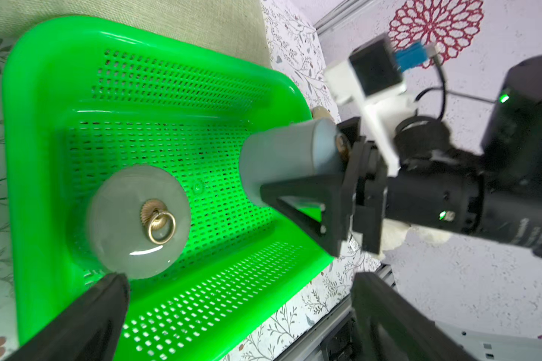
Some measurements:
From the end effector fingertips to the grey-green tea canister at (287, 159) it is 137 millimeters.
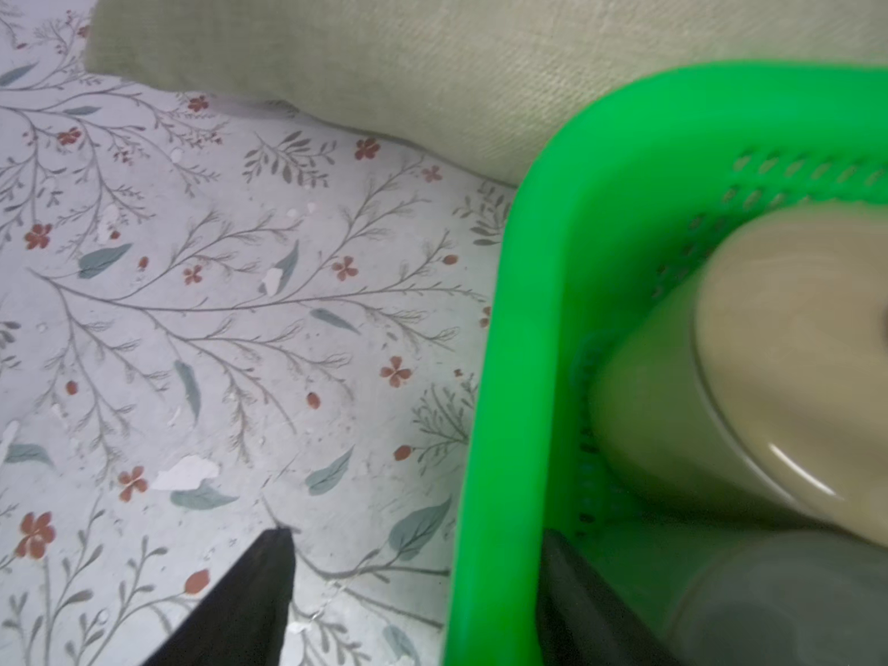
From the end effector fingertips to the beige canister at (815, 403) it is 95 millimeters.
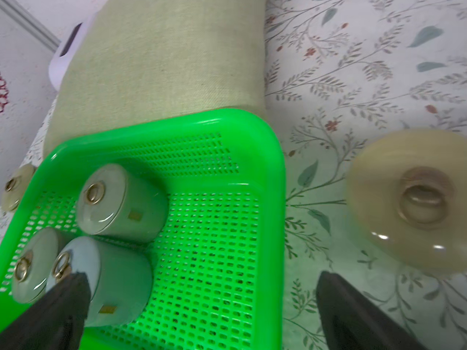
From the end effector fingertips to the small gold sticker at (134, 215) it is 209 millimeters.
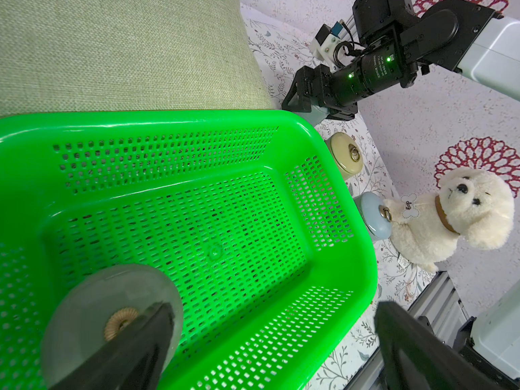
From the end effector fingertips to the bright green basket at (182, 120) it is 200 millimeters.
